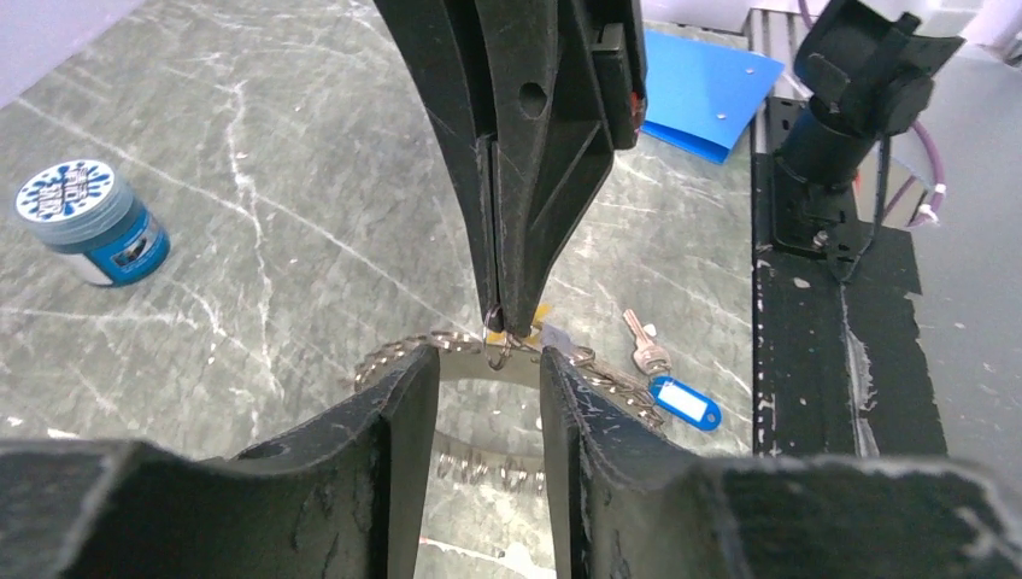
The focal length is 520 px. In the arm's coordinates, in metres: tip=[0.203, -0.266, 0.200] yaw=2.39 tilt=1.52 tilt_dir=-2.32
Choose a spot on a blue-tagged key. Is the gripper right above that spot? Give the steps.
Blue-tagged key: at (679, 398)
Spot straight below the gripper: (499, 514)
Gap right in the picture ≈ 0.116 m
Gap up in the picture ≈ 0.072 m
Picture right, in the arm's axes = (cos(yaw), sin(yaw)) = (cos(2.39), sin(2.39)) = (-0.731, 0.683)
Picture up, in the arm's axes = (-sin(yaw), cos(yaw)) = (-0.683, -0.731)
Move = gap right × picture right + gap up × picture up = 0.116 × (-0.731, 0.683) + 0.072 × (-0.683, -0.731) = (-0.134, 0.027) m
Goal = tip + move = (0.203, -0.266) + (-0.134, 0.027) = (0.069, -0.239) m
Length of the move = √((-0.134)² + 0.027²) = 0.137 m
Lined up (within 0.02 m)? 0.137 ≥ 0.02, so no
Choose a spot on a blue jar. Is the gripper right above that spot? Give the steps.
Blue jar: at (80, 210)
Spot straight below the gripper: (499, 514)
Gap right in the picture ≈ -0.276 m
Gap up in the picture ≈ 0.164 m
Picture right, in the arm's axes = (cos(yaw), sin(yaw)) = (cos(2.39), sin(2.39)) = (-0.731, 0.683)
Picture up, in the arm's axes = (-sin(yaw), cos(yaw)) = (-0.683, -0.731)
Move = gap right × picture right + gap up × picture up = -0.276 × (-0.731, 0.683) + 0.164 × (-0.683, -0.731) = (0.090, -0.308) m
Goal = tip + move = (0.203, -0.266) + (0.090, -0.308) = (0.293, -0.574) m
Length of the move = √(0.090² + (-0.308)²) = 0.321 m
Lined up (within 0.02 m)? 0.321 ≥ 0.02, so no
